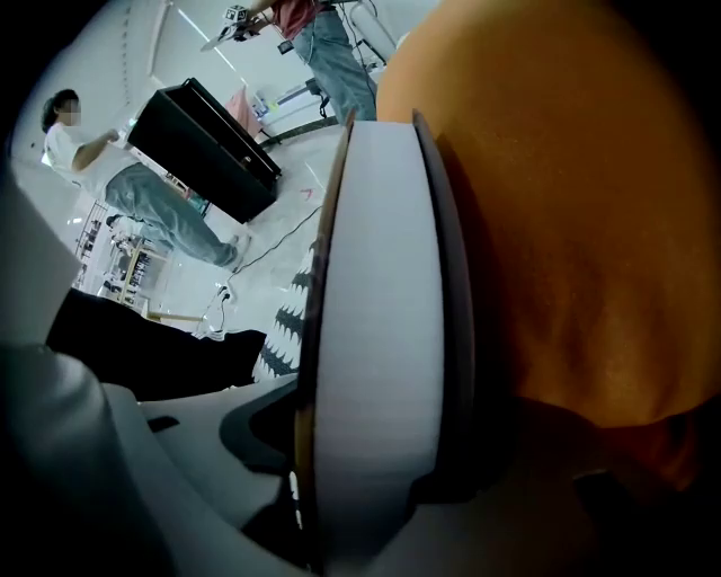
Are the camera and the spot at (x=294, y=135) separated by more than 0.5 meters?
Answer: yes
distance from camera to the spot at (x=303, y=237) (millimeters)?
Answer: 789 millimeters
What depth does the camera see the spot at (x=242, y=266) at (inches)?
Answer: 34.8 inches
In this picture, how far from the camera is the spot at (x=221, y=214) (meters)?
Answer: 1.216 meters
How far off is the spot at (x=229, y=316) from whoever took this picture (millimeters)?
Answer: 816 millimeters
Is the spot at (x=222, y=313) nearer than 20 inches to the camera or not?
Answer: no
